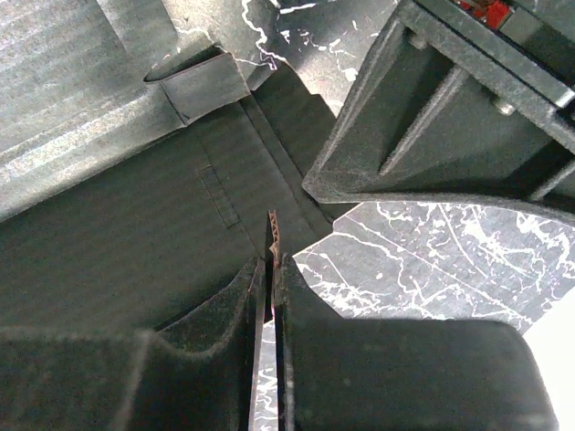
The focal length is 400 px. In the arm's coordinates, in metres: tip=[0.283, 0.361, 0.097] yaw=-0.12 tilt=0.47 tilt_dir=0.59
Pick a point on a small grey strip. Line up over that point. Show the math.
Small grey strip: pixel (207, 174)
Spot straight below the gripper: (248, 226)
Error right in the picture ≈ -0.010 m
Error up in the picture ≈ 0.013 m
Picture right, in the arm's axes = (cos(yaw), sin(yaw)) = (cos(-0.12), sin(-0.12)) = (0.993, -0.120)
Picture up, in the arm's axes = (-sin(yaw), cos(yaw)) = (0.120, 0.993)
Move = error right × picture right + error up × picture up = -0.010 × (0.993, -0.120) + 0.013 × (0.120, 0.993) = (-0.008, 0.014) m
Goal = tip + move = (0.283, 0.361) + (-0.008, 0.014) = (0.275, 0.375) m
Length of the move = √((-0.008)² + 0.014²) = 0.016 m
Lined up already (within 0.02 m)? 0.016 < 0.02, so yes
